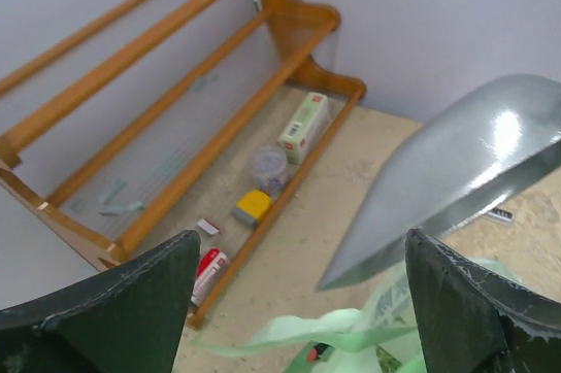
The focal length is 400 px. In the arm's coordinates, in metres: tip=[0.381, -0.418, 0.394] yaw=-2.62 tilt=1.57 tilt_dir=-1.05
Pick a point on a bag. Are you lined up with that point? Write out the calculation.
Bag: pixel (361, 366)
Going straight down, the gripper lands at: (333, 342)
Gap right in the picture: about 0.015 m
Gap up in the picture: about -0.011 m
Picture right, in the arm's axes = (cos(yaw), sin(yaw)) = (cos(-2.62), sin(-2.62)) = (-0.867, -0.498)
Picture up, in the arm's axes = (-sin(yaw), cos(yaw)) = (0.498, -0.867)
Move = gap right * picture right + gap up * picture up = 0.015 * (-0.867, -0.498) + (-0.011) * (0.498, -0.867) = (-0.018, 0.002) m
Target = tip + move = (0.381, -0.418) + (-0.018, 0.002) = (0.363, -0.416) m
Length of the move = sqrt((-0.018)^2 + 0.002^2) = 0.018 m
Lined up (within 0.02 m)? 0.018 < 0.02, so yes
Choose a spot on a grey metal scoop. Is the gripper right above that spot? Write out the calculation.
Grey metal scoop: pixel (519, 126)
Going straight down, the gripper lands at: (333, 342)
Gap right in the picture: about 0.082 m
Gap up in the picture: about 0.026 m
Picture right, in the arm's axes = (cos(yaw), sin(yaw)) = (cos(-2.62), sin(-2.62)) = (-0.867, -0.498)
Picture up, in the arm's axes = (-sin(yaw), cos(yaw)) = (0.498, -0.867)
Move = gap right * picture right + gap up * picture up = 0.082 * (-0.867, -0.498) + 0.026 * (0.498, -0.867) = (-0.058, -0.063) m
Target = tip + move = (0.381, -0.418) + (-0.058, -0.063) = (0.323, -0.481) m
Length of the move = sqrt((-0.058)^2 + (-0.063)^2) = 0.086 m
Lined up (within 0.02 m)? 0.086 >= 0.02, so no
